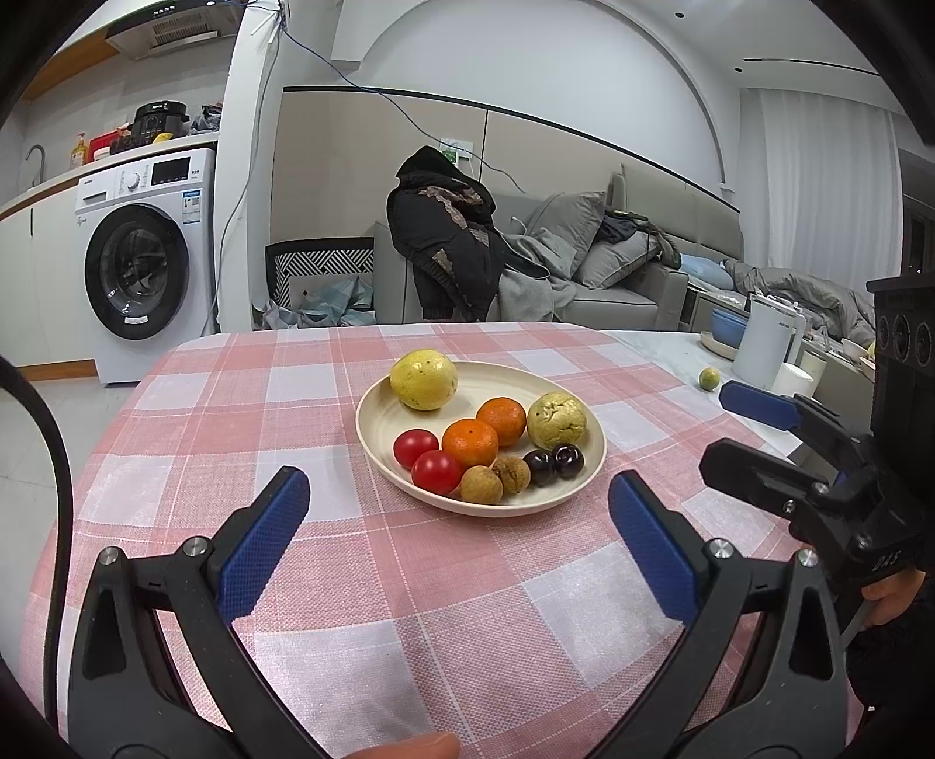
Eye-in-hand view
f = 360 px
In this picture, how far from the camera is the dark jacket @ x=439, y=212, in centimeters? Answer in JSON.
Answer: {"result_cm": 96}
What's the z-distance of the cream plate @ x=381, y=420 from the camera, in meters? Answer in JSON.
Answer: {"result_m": 0.29}
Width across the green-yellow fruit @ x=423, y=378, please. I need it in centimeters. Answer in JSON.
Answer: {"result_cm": 5}
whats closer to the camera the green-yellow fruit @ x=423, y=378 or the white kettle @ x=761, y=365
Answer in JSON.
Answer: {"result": "green-yellow fruit"}
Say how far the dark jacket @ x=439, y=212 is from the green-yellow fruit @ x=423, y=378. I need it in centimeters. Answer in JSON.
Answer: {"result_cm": 81}
